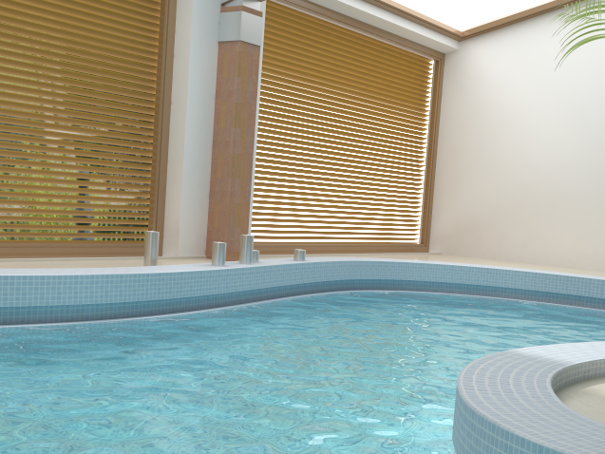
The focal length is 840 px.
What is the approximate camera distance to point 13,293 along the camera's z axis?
18.0 feet

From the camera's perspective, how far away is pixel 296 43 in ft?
34.2

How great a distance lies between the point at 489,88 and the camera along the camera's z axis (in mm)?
12218

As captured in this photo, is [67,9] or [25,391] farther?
[67,9]

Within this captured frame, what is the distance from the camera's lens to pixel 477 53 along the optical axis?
12348 millimetres

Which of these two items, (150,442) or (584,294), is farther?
(584,294)

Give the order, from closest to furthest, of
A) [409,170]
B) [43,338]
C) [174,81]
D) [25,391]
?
1. [25,391]
2. [43,338]
3. [174,81]
4. [409,170]

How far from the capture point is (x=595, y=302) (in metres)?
8.87

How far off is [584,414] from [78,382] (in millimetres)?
2389

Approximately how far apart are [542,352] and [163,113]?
5.58m

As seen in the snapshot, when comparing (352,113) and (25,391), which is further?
(352,113)

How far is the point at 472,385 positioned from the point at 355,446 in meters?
0.59

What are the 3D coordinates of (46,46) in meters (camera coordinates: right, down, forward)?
(-2.25, -1.59, 7.74)

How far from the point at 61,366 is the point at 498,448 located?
2.71 m

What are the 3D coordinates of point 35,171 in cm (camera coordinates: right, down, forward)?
(-235, -49, 772)

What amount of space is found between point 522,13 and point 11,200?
755 cm

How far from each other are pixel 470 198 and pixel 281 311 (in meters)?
6.04

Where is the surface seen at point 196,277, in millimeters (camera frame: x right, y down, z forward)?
(-820, 397, 6606)

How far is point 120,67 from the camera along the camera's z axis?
834cm

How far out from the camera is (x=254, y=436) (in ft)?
11.0

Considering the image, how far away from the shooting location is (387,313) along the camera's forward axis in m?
7.33

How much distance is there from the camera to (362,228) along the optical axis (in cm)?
1178

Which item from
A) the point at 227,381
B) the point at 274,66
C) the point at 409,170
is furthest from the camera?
the point at 409,170
